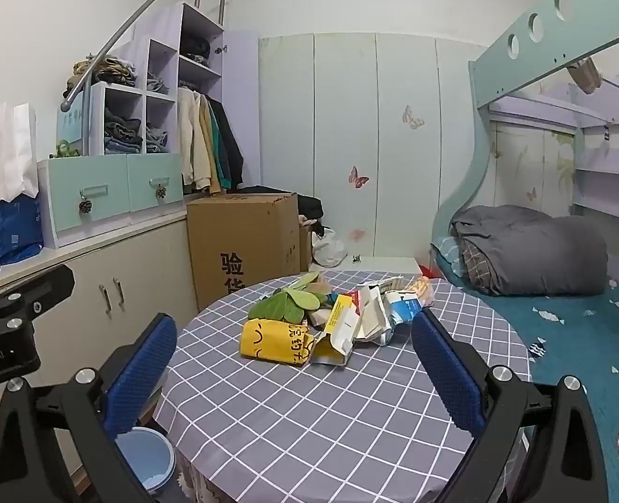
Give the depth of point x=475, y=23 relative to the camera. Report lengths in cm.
126.4cm
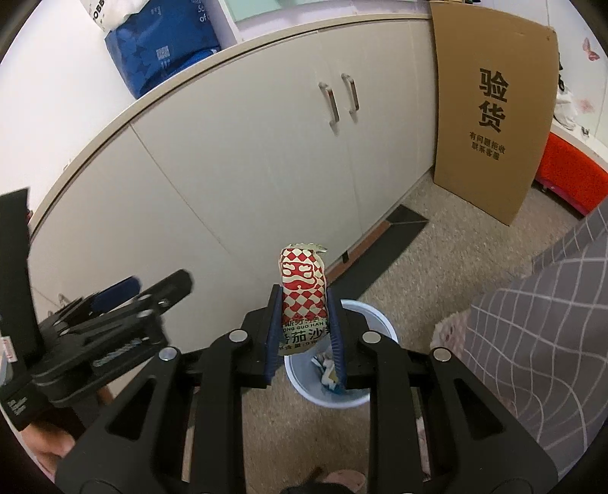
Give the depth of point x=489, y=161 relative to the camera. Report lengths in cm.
65.8cm
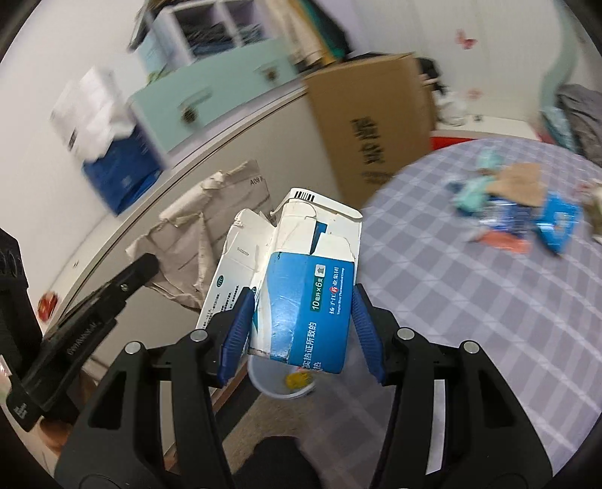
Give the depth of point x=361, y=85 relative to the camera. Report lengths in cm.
72.5cm
